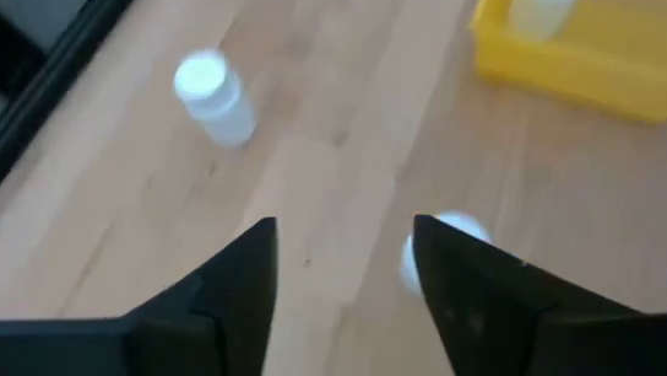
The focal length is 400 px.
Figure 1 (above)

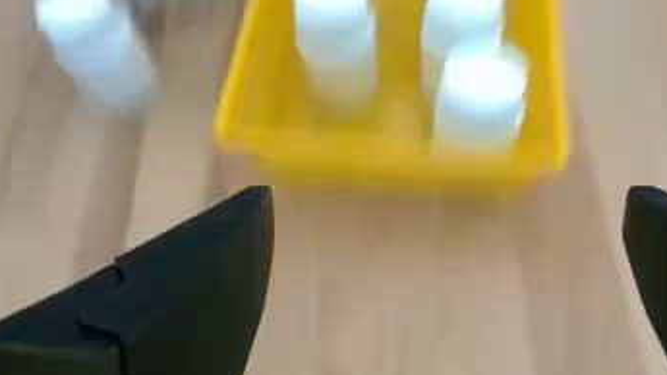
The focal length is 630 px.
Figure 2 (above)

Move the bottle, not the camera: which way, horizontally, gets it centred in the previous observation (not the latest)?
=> right
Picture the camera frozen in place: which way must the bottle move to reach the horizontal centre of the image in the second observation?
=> right
